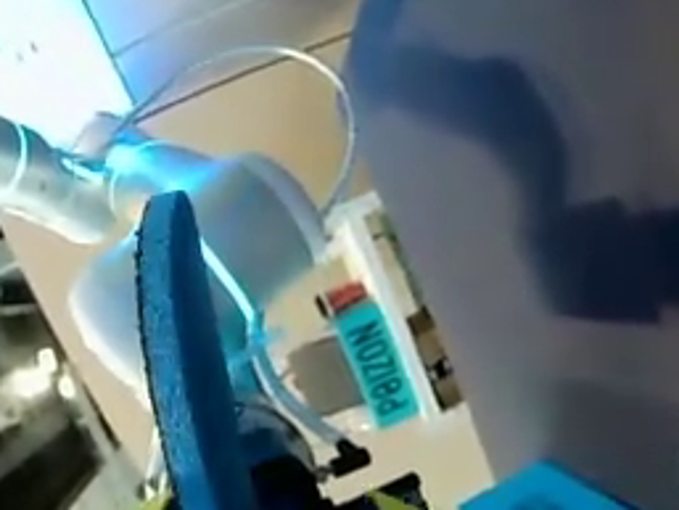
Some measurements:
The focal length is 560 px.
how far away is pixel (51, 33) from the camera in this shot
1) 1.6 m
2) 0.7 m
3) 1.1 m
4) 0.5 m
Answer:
1
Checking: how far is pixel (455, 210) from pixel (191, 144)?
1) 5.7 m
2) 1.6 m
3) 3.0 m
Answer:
2
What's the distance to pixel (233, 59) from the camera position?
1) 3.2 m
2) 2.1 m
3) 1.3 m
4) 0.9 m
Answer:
2
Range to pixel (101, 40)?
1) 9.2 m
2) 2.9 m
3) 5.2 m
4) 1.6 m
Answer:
4
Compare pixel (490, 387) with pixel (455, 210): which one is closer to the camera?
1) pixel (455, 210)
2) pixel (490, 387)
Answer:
1
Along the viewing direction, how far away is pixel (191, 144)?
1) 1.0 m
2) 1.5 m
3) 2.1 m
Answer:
3
